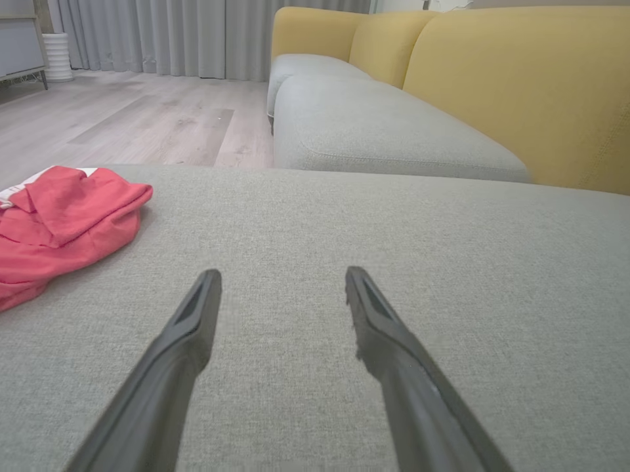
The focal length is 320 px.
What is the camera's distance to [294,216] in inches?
13.40

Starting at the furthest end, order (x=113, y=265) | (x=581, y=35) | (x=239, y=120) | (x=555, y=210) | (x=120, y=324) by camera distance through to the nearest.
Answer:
(x=239, y=120)
(x=581, y=35)
(x=555, y=210)
(x=113, y=265)
(x=120, y=324)

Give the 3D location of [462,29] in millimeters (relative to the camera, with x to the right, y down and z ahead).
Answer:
(521, -735, 1201)

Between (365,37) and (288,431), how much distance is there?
2607 mm

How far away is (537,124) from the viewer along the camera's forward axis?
0.837 m

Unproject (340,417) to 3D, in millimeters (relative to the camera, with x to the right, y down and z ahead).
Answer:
(15, 103, 179)

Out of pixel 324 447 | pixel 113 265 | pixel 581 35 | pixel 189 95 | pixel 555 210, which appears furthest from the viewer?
pixel 189 95

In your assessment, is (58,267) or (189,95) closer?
(58,267)

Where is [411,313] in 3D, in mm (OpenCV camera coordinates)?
(72, 58, 247)

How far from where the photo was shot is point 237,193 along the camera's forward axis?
377 mm

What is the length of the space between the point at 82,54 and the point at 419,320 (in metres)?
4.437

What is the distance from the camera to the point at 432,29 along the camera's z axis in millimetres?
1411

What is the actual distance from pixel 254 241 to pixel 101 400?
0.170 metres

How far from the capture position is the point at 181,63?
3.414 meters

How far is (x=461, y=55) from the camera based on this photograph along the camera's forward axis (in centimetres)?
118.9

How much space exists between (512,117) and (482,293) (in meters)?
0.837

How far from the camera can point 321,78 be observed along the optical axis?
4.532 feet

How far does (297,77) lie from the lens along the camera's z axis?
4.848ft

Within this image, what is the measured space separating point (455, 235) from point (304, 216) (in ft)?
0.514

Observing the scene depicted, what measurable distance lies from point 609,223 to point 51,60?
11.986 feet

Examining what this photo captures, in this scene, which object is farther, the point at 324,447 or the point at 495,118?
the point at 495,118

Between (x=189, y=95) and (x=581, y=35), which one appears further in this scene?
(x=189, y=95)

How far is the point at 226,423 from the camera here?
166mm
